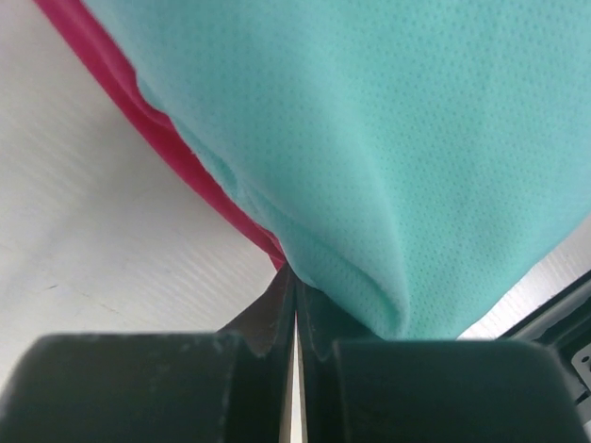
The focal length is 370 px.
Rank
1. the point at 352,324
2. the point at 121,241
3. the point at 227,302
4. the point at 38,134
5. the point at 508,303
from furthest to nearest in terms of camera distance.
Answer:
the point at 508,303, the point at 227,302, the point at 121,241, the point at 38,134, the point at 352,324

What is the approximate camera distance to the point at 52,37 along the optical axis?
4.66 inches

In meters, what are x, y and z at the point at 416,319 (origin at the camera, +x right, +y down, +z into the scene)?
(0.034, 0.027, 0.102)

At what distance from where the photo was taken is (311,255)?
0.094m

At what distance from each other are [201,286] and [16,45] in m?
0.111

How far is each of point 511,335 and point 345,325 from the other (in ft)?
0.688

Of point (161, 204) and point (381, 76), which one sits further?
point (161, 204)

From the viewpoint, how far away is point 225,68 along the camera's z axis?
0.256 feet

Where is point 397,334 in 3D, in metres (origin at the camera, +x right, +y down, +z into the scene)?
(0.026, 0.029, 0.093)

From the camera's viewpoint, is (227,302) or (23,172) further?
(227,302)

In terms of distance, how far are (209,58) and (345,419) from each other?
73 mm

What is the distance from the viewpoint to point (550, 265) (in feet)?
0.707

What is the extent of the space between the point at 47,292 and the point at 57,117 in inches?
3.01

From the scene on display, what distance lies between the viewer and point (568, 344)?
26.2 cm

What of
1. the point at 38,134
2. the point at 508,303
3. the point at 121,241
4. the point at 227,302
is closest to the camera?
the point at 38,134

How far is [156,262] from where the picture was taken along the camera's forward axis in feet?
0.530

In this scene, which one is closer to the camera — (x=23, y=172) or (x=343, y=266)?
(x=343, y=266)

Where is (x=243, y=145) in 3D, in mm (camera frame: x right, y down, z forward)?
(-12, -17, 85)

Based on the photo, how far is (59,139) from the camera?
0.132m

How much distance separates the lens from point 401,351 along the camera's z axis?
0.107 feet

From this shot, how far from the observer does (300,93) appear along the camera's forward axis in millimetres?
79

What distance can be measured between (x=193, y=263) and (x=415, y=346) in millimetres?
144

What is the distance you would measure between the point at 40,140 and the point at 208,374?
0.136 m
